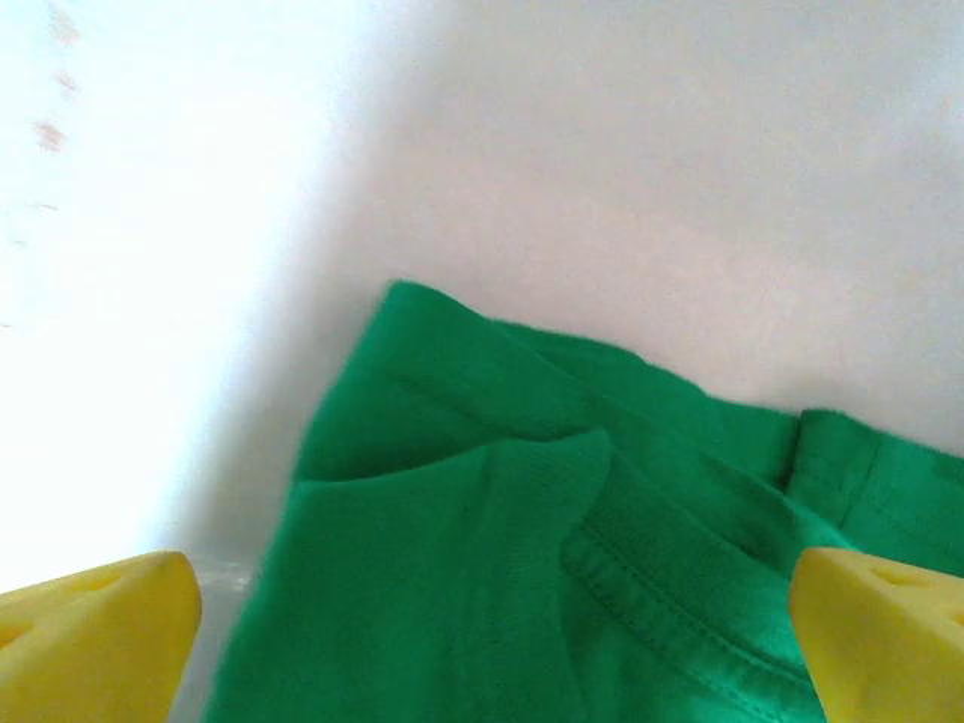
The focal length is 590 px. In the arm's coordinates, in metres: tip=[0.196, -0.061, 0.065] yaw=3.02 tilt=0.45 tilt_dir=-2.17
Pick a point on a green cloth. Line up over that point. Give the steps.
Green cloth: pixel (533, 530)
Spot straight below the gripper: (452, 505)
Offset right in the picture ≈ 0.020 m
Offset up in the picture ≈ -0.009 m
Picture right, in the arm's axes = (cos(yaw), sin(yaw)) = (cos(3.02), sin(3.02)) = (-0.993, 0.121)
Picture up, in the arm's axes = (-sin(yaw), cos(yaw)) = (-0.121, -0.993)
Move = offset right * picture right + offset up * picture up = 0.020 * (-0.993, 0.121) + (-0.009) * (-0.121, -0.993) = (-0.019, 0.011) m
New position = tip + move = (0.196, -0.061) + (-0.019, 0.011) = (0.177, -0.050) m
Length of the move = sqrt((-0.019)^2 + 0.011^2) = 0.022 m
Already lined up (within 0.02 m)? 0.022 >= 0.02, so no
